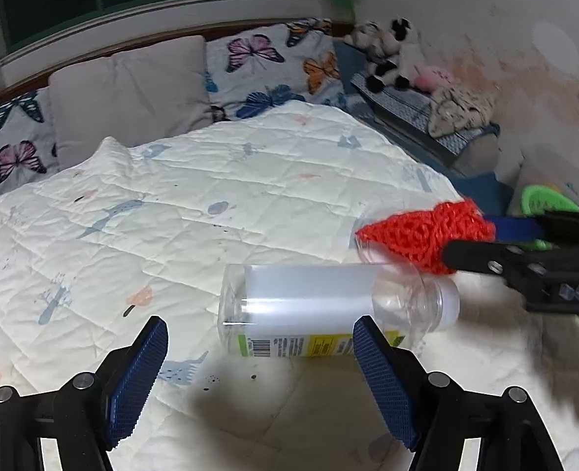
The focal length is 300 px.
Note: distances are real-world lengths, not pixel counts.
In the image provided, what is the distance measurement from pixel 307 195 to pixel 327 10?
189.6 centimetres

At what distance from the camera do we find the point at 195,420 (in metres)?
0.157

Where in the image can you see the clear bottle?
(323, 306)

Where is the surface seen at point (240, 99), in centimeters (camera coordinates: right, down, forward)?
(-16.5, -47.8, 98.1)

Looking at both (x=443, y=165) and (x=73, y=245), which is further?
(x=443, y=165)

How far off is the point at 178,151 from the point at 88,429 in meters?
0.409

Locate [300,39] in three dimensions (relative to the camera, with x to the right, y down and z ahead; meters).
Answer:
(0.059, -0.745, 0.984)

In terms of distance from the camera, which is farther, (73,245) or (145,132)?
(145,132)

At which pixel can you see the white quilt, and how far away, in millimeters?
(161, 227), 286 millimeters

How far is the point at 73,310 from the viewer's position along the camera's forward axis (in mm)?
209

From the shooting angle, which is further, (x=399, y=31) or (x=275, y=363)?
(x=399, y=31)

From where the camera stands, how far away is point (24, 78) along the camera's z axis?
1.059 meters

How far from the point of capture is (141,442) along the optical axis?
0.141 meters

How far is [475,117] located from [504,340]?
3.024ft

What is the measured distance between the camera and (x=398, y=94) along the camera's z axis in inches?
43.70

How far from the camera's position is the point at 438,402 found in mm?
65

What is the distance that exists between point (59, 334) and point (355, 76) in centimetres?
141.2

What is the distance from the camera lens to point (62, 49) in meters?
1.099

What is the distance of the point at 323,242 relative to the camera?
0.274 m
